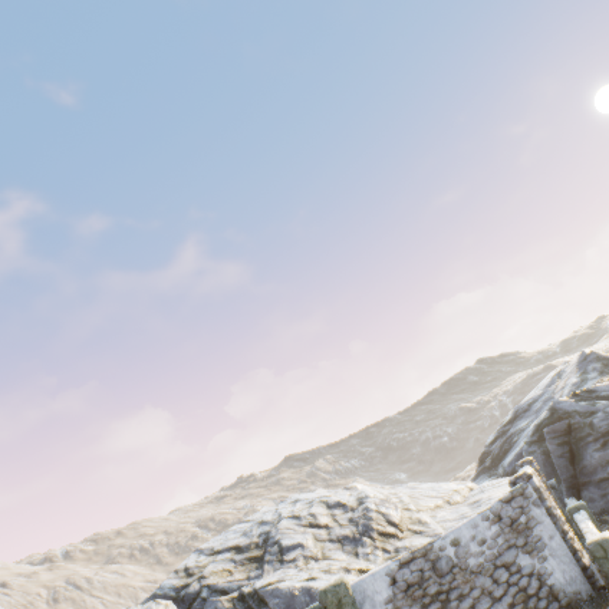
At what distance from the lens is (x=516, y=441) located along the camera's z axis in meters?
28.3

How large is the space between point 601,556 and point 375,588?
5.71 meters

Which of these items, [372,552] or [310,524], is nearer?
[372,552]

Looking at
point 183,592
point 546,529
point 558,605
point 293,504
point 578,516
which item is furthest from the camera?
point 293,504

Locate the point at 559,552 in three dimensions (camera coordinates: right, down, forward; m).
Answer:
(6.55, 6.29, 11.56)

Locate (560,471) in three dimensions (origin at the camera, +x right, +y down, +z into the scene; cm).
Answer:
(1176, 759, 2039)

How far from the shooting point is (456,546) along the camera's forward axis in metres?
11.4

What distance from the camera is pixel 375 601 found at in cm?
1071

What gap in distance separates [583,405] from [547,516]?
1081 cm

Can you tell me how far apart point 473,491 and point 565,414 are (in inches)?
248

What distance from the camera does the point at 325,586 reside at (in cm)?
1072

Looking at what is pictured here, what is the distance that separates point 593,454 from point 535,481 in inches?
374

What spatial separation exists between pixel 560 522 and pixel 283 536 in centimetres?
1093

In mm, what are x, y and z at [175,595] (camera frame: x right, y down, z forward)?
(-4384, 10205, 17479)

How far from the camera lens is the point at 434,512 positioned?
21.3 m

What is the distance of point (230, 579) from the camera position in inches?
688

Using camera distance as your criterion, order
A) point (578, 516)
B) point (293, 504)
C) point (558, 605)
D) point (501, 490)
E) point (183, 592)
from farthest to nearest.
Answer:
point (293, 504) > point (501, 490) > point (183, 592) > point (578, 516) > point (558, 605)

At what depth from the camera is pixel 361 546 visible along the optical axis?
17.5 metres

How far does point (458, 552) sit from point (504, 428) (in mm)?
21887

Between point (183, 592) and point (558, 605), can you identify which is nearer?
point (558, 605)

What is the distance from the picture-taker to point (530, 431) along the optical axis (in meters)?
23.3

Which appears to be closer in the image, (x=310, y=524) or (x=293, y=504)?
(x=310, y=524)

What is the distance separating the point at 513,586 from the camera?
11098mm
